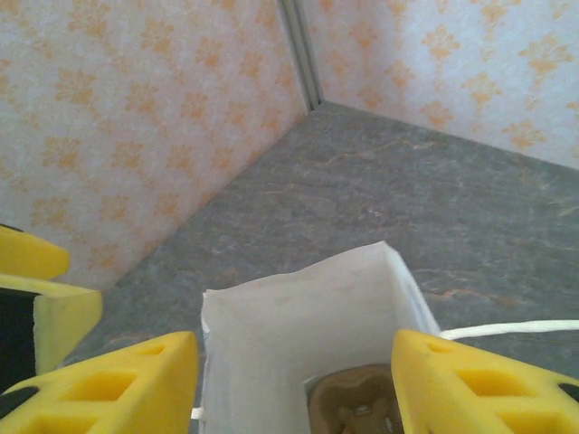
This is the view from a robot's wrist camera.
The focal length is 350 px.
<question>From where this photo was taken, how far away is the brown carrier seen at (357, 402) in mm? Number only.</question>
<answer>375</answer>
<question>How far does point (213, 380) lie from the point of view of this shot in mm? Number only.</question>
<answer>186</answer>
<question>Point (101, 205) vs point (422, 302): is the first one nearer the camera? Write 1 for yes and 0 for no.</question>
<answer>0</answer>
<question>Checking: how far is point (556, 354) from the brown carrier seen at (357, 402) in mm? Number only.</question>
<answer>217</answer>
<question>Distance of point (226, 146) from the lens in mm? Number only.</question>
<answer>710</answer>
